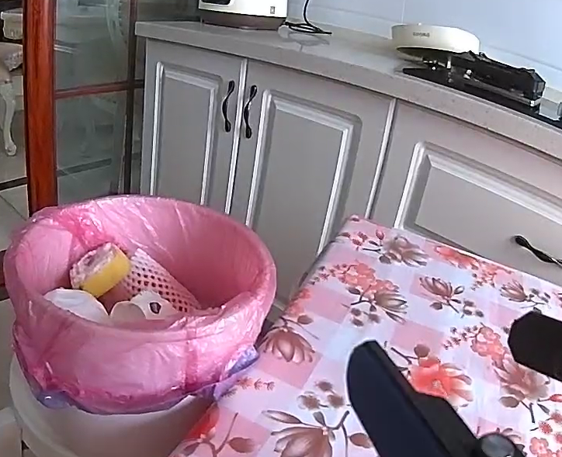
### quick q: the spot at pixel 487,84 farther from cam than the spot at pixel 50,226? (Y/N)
Y

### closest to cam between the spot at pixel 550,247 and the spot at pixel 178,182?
The spot at pixel 550,247

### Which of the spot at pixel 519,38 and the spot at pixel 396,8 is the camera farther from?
The spot at pixel 396,8

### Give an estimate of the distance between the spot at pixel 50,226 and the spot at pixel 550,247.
788 millimeters

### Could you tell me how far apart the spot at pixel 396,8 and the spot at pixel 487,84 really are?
554 millimeters

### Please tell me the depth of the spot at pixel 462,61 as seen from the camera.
950 millimeters

